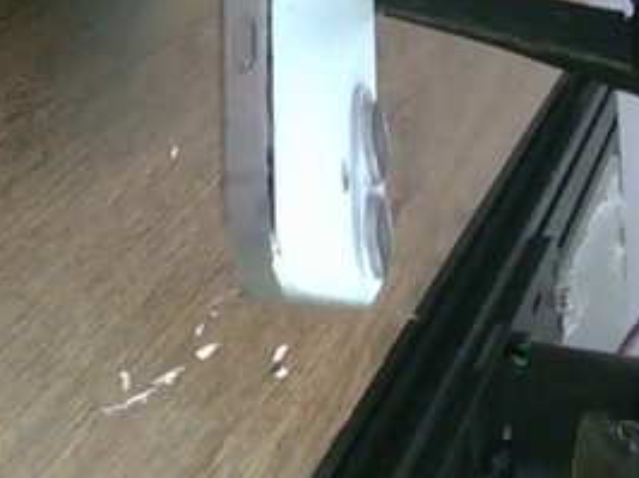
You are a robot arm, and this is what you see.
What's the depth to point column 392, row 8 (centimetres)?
19 cm

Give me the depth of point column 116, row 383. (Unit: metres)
0.20 m

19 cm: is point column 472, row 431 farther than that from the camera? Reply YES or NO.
YES

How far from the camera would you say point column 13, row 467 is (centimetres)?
18 cm

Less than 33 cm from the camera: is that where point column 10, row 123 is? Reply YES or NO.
YES

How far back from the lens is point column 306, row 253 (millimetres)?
137 mm

